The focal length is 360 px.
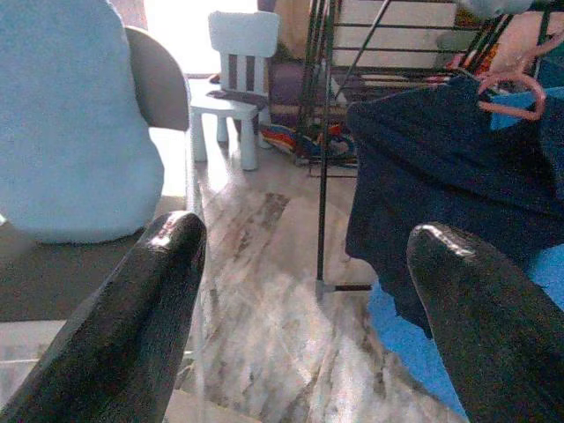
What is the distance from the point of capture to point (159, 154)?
0.670m

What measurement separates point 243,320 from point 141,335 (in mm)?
996

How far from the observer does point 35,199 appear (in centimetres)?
61.0

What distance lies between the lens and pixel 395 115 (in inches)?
18.88

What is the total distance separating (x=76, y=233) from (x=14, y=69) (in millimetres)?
285

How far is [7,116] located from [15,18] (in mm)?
153

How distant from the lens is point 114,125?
0.615m

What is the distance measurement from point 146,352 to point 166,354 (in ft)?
0.034

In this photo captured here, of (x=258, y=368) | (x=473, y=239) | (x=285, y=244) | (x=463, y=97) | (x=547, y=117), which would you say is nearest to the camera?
(x=473, y=239)

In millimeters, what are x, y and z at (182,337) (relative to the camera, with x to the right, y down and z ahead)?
(-24, 29, 82)

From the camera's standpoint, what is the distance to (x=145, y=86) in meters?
0.671

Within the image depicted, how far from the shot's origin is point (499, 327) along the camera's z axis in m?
0.064

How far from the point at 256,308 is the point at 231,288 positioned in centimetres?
11.1

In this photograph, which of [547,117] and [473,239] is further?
[547,117]

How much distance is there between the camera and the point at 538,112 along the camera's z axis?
368 millimetres

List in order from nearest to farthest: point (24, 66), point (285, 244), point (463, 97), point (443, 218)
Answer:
point (463, 97) < point (443, 218) < point (24, 66) < point (285, 244)

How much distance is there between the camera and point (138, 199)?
645mm

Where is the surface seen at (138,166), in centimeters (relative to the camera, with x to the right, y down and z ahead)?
(-26.4, -7.8, 63.4)

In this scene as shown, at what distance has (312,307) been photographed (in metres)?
1.052

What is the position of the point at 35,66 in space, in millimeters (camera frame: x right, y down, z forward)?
(-410, -234, 578)

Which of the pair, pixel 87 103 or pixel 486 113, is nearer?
pixel 486 113

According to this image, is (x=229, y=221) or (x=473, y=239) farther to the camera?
(x=229, y=221)

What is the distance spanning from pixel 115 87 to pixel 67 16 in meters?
0.125
